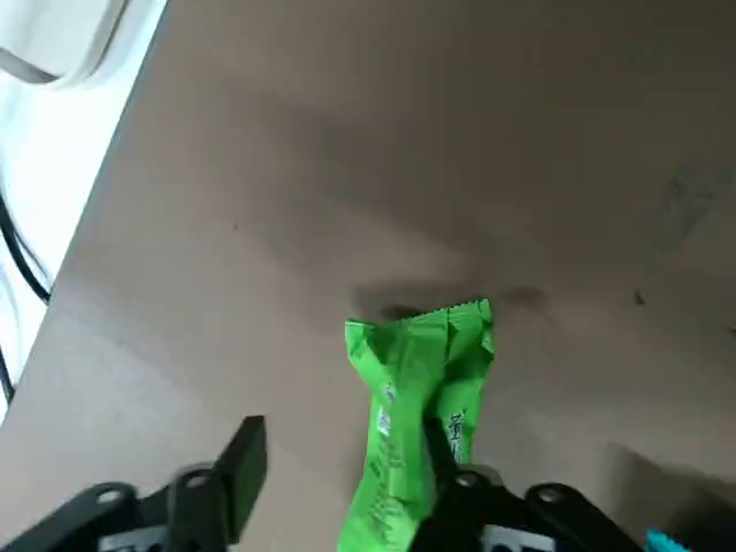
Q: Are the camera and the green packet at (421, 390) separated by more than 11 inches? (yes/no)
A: no
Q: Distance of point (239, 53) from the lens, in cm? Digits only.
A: 21.8
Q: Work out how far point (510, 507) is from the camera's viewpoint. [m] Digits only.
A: 0.102
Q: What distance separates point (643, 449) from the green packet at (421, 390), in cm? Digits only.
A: 9.5
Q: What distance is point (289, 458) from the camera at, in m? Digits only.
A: 0.209
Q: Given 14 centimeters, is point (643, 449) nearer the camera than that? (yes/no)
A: no
